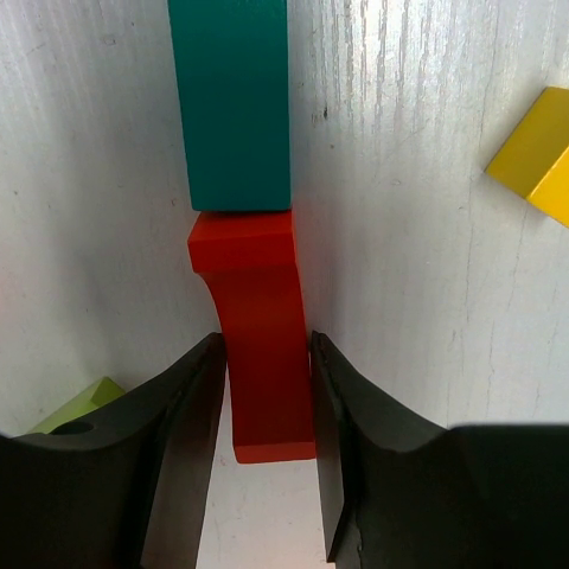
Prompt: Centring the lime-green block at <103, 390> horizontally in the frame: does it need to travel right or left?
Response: Right

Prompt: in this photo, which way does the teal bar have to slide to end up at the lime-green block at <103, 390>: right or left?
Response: Left

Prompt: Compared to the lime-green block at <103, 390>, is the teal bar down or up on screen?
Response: Up

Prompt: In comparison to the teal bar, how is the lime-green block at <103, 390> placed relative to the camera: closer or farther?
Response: Farther

